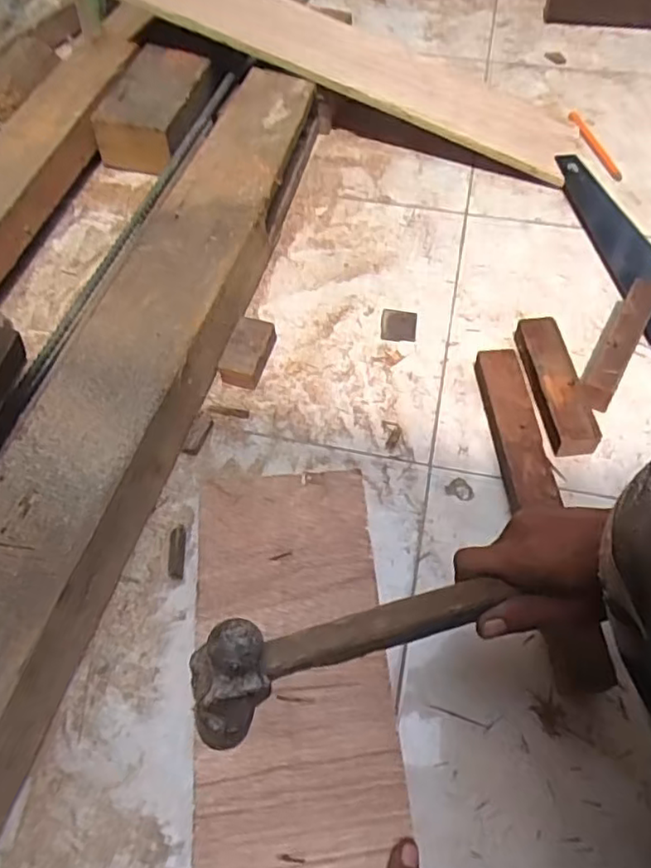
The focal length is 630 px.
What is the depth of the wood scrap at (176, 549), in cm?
58.3
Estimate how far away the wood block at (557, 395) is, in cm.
67.1
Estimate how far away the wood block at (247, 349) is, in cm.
70.6
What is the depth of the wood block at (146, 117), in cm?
92.1
